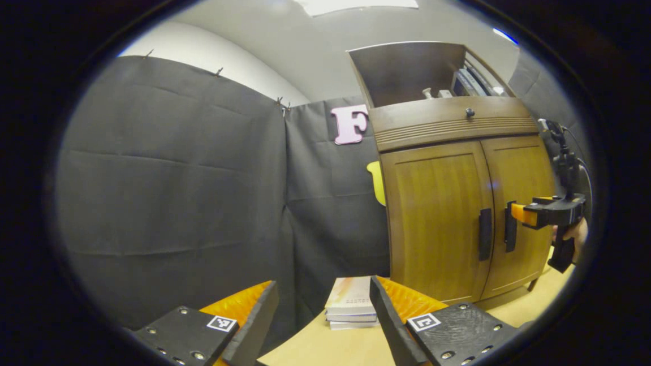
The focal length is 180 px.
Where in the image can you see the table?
[334, 357]

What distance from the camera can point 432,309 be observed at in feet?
0.199

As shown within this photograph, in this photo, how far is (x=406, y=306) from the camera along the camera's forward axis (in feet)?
0.231

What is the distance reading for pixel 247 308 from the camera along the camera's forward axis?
2.81 inches

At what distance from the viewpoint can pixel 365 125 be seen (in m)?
0.930

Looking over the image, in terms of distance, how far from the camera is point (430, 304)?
6.6cm

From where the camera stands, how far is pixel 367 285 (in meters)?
0.482

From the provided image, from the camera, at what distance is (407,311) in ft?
0.215
